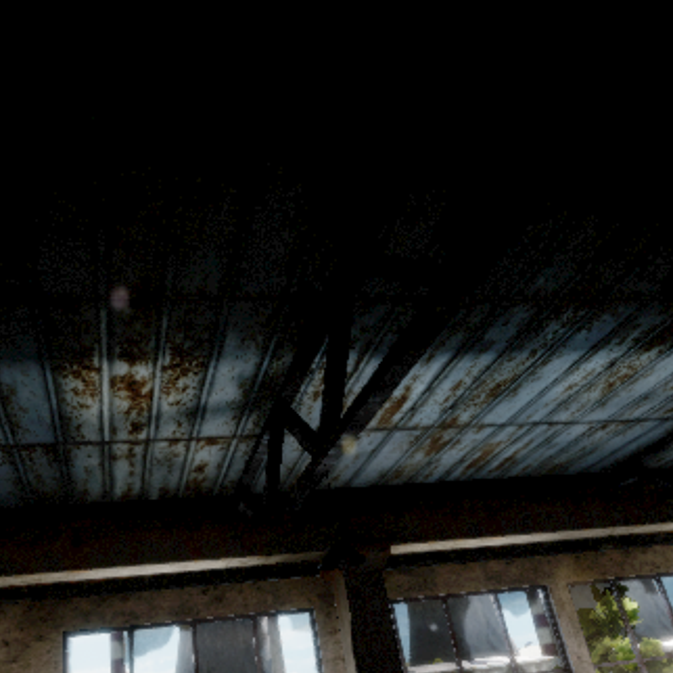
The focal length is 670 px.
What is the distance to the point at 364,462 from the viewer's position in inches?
411

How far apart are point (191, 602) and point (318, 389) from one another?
4.20 metres

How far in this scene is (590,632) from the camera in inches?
1156

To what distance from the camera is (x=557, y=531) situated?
28.0 feet

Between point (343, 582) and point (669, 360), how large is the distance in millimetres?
5039

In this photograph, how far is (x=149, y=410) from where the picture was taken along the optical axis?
7.64 meters

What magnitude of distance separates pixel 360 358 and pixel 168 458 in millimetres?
3297

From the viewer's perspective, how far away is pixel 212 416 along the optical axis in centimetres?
809

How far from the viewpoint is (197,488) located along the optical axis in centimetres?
1014

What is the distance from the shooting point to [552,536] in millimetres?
8735

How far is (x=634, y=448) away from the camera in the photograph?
12094 mm

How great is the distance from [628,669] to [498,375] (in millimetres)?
25812

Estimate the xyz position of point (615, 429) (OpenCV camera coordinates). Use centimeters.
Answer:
(427, 154, 1107)

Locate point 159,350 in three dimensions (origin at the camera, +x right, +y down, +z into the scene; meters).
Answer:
(-1.81, 0.17, 6.57)

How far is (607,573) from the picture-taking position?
11938mm

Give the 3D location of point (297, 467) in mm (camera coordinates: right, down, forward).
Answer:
(-644, 2055, 10106)

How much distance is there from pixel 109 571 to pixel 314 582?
4.27 metres

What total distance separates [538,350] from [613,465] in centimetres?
577
